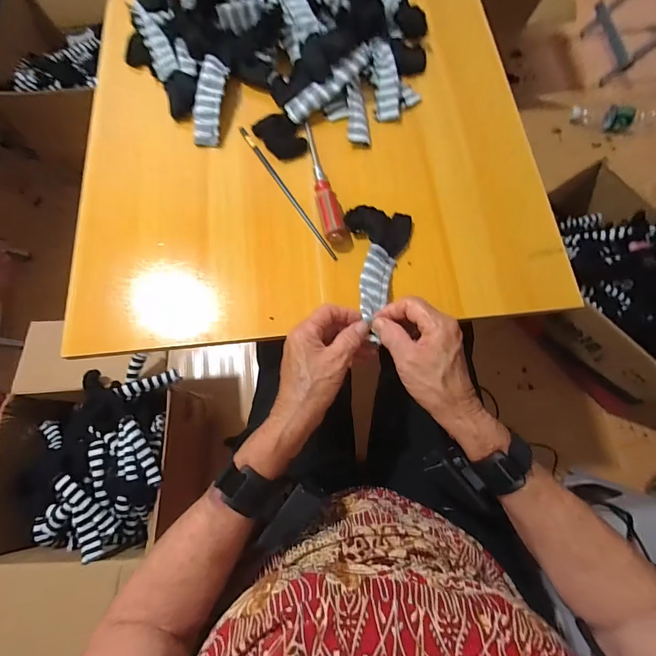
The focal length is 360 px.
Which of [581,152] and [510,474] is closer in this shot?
[510,474]

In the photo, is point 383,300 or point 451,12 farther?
point 451,12

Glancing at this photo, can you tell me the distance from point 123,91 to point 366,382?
54.9 cm

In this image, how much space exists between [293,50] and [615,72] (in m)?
1.207

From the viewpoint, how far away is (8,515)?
62.8 cm

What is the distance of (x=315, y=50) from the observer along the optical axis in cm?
48.0

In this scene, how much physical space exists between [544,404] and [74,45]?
1.599 meters

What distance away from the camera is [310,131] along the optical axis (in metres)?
0.489

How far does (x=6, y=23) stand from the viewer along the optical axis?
101.8cm

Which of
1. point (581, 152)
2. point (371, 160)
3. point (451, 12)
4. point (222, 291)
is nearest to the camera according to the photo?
point (222, 291)

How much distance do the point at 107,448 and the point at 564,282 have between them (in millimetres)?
715

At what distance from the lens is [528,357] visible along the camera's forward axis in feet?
2.920

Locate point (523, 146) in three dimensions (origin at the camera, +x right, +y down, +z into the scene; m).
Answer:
(0.258, -0.239, 0.475)

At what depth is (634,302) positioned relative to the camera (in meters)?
0.757

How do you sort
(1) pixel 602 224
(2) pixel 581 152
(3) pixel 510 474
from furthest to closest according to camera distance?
(2) pixel 581 152 > (1) pixel 602 224 > (3) pixel 510 474

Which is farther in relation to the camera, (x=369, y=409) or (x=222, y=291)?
(x=369, y=409)

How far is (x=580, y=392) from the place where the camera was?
85.1cm

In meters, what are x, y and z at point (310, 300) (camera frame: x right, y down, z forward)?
(-0.021, -0.033, 0.427)

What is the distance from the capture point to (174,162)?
0.487 meters

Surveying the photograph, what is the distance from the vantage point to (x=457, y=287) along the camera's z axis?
16.72 inches

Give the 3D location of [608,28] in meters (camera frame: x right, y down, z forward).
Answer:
(0.880, -0.939, 1.131)

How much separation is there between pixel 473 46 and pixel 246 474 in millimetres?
654

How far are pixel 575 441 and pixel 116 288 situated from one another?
1.011 m
